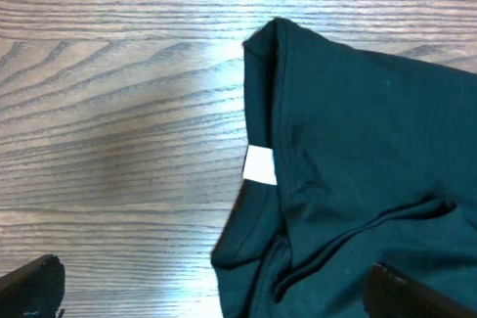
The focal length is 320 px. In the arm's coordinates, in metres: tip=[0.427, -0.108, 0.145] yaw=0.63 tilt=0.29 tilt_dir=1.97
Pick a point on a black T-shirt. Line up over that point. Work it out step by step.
Black T-shirt: at (394, 131)
Going straight down, the gripper lands at: (201, 171)
Gap right in the image ≈ 0.148 m
Gap up in the image ≈ 0.032 m
Image right, in the arm's axes = (cos(yaw), sin(yaw)) = (cos(0.63), sin(0.63)) = (0.808, 0.589)
Image up, in the arm's axes = (-sin(yaw), cos(yaw)) = (-0.589, 0.808)
Move = gap right * image right + gap up * image up = 0.148 * (0.808, 0.589) + 0.032 * (-0.589, 0.808) = (0.101, 0.113) m
Target = tip + move = (0.427, -0.108) + (0.101, 0.113) = (0.528, 0.005) m
Length of the move = sqrt(0.101^2 + 0.113^2) = 0.152 m
Lined up before moving (within 0.02 m)? 0.152 >= 0.02, so no
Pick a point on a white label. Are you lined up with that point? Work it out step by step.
White label: at (259, 171)
Going straight down, the gripper lands at: (201, 171)
Gap right in the image ≈ 0.044 m
Gap up in the image ≈ 0.000 m
Image right, in the arm's axes = (cos(yaw), sin(yaw)) = (cos(0.63), sin(0.63)) = (0.808, 0.589)
Image up, in the arm's axes = (-sin(yaw), cos(yaw)) = (-0.589, 0.808)
Move = gap right * image right + gap up * image up = 0.044 * (0.808, 0.589) + 0.000 * (-0.589, 0.808) = (0.036, 0.026) m
Target = tip + move = (0.427, -0.108) + (0.036, 0.026) = (0.463, -0.082) m
Length of the move = sqrt(0.036^2 + 0.026^2) = 0.044 m
Lined up (within 0.02 m)? 0.044 >= 0.02, so no
